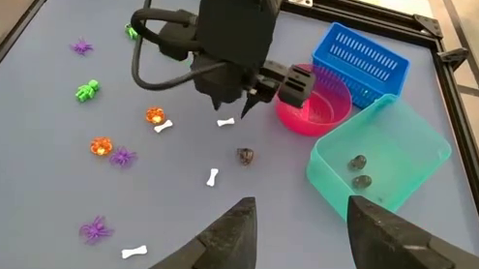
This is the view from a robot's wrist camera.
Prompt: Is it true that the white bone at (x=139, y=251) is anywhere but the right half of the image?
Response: Yes.

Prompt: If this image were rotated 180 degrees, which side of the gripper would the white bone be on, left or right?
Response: Right.

